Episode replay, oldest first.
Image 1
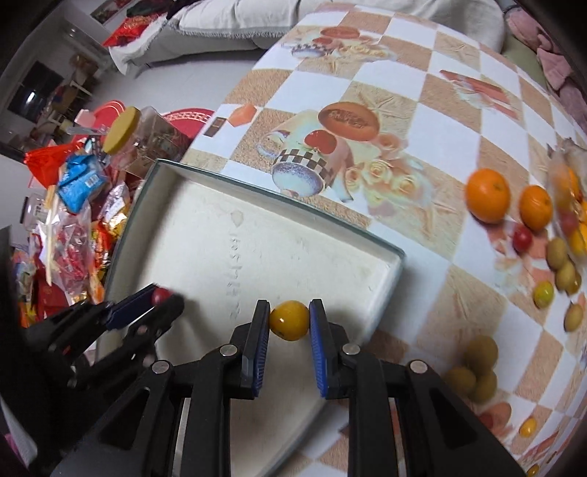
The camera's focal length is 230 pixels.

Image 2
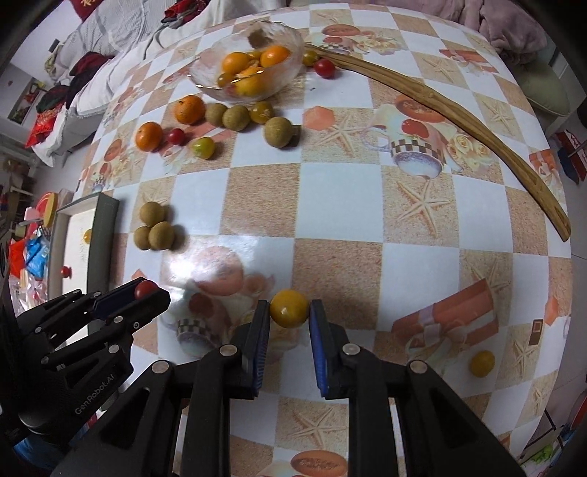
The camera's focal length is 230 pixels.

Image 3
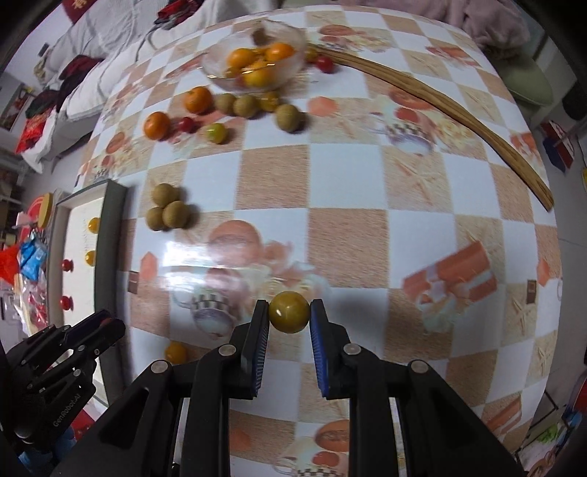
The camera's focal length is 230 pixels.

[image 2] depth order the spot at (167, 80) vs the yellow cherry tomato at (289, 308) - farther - the spot at (167, 80)
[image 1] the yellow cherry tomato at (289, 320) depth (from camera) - 0.111 m
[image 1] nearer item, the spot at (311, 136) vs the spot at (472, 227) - the spot at (472, 227)
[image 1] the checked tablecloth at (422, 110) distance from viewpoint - 0.147 m
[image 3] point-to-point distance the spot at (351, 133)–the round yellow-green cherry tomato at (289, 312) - 0.173 m
